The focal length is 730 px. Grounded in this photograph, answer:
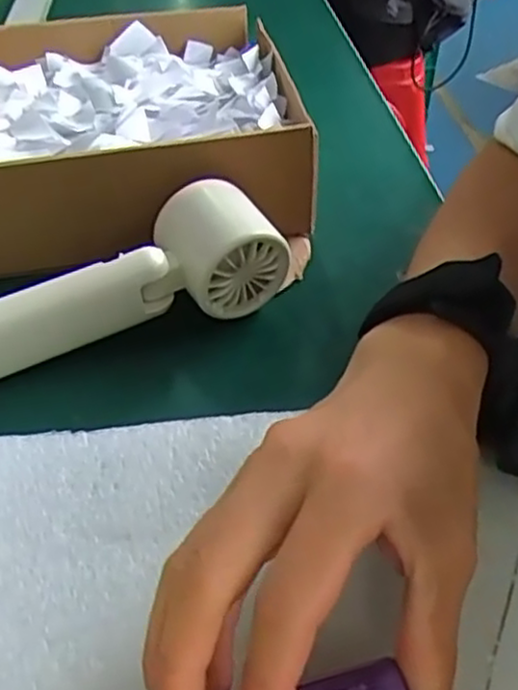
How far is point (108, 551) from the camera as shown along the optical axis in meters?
0.278

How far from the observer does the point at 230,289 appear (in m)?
0.366

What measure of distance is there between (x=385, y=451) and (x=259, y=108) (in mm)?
284

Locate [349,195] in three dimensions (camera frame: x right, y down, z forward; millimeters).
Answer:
(60, -99, 479)

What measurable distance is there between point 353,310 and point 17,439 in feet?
0.616

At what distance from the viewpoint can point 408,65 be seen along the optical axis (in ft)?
4.457

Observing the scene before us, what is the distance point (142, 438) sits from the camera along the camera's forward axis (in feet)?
1.026

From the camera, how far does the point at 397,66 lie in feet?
4.386

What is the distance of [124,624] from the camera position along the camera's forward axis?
25.7 centimetres

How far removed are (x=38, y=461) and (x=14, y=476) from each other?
0.037ft

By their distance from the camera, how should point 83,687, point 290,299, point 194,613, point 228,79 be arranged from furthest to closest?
point 228,79, point 290,299, point 83,687, point 194,613

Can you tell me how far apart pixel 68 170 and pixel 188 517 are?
18.8 cm

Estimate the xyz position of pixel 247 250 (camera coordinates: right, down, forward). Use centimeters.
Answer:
(-0.5, -4.7, 35.4)

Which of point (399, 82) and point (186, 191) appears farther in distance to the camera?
point (399, 82)

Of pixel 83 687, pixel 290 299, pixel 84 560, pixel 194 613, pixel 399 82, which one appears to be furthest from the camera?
pixel 399 82

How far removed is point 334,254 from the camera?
16.79 inches

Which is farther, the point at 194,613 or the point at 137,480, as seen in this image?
the point at 137,480

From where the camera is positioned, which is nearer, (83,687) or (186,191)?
(83,687)

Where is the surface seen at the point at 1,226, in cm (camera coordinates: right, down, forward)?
(-13.6, -6.2, 37.7)

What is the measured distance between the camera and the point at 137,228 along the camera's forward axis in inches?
15.76

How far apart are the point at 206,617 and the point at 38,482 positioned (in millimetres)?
124

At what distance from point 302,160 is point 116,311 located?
5.30 inches

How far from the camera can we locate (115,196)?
0.380 m
